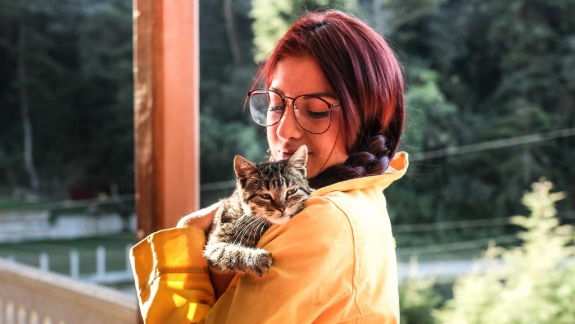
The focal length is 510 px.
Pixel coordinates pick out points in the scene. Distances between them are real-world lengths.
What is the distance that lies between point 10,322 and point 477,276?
2934 millimetres

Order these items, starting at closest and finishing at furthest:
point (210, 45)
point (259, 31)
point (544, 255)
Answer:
point (544, 255), point (259, 31), point (210, 45)

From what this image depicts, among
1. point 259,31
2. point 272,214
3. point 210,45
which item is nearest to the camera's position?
point 272,214

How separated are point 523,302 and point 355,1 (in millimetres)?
6991

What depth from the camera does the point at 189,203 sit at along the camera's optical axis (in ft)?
5.02

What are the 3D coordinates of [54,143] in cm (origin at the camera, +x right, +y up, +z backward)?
(-560, 45, -1230)

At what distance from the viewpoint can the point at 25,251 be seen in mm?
11531

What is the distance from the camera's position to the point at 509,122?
935 cm

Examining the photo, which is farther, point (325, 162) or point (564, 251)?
point (564, 251)

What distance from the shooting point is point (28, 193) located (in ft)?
39.6

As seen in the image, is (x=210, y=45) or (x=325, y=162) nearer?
(x=325, y=162)

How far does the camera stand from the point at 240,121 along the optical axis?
9844mm

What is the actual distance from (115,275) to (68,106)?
13.9 ft

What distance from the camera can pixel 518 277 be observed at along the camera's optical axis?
10.3 feet

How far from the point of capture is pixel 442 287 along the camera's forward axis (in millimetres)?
7961

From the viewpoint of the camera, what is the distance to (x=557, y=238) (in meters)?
3.14

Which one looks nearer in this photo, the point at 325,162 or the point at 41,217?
the point at 325,162

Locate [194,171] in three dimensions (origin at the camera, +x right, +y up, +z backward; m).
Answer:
(-0.28, -0.03, -1.56)

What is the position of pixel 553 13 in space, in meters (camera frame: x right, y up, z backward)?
(4.93, 2.74, -9.48)

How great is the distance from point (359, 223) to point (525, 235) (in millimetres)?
2768

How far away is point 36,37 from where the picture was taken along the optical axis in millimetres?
12000

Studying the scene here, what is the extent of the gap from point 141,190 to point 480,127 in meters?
9.23

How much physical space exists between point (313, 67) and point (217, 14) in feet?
35.8
